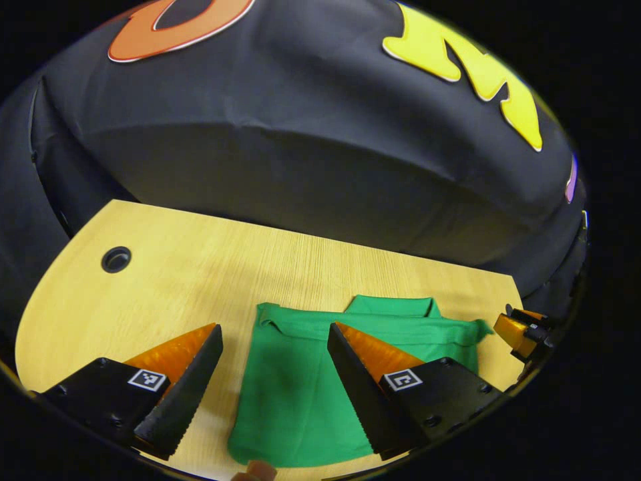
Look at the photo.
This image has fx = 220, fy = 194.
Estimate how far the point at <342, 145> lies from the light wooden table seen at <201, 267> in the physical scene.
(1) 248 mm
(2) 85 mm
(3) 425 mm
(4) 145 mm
1
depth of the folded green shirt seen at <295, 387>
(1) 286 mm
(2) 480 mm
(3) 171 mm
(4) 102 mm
3
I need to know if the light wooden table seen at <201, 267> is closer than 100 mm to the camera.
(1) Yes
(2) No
2
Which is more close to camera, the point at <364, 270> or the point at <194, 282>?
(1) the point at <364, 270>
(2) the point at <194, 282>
2
